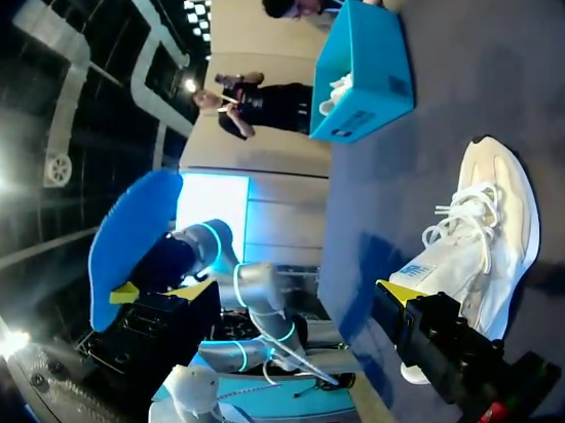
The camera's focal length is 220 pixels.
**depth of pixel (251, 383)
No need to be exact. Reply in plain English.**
Looks like 2.0m.

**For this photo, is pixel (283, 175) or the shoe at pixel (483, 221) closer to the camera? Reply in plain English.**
Should be the shoe at pixel (483, 221).

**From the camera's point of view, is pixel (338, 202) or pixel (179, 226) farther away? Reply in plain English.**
Pixel (179, 226).

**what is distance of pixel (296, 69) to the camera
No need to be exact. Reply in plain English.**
2.1m.

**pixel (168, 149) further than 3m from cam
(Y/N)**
Y

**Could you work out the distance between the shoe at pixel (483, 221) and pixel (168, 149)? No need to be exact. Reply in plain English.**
5.8m

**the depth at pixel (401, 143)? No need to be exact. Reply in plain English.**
0.4m, roughly.

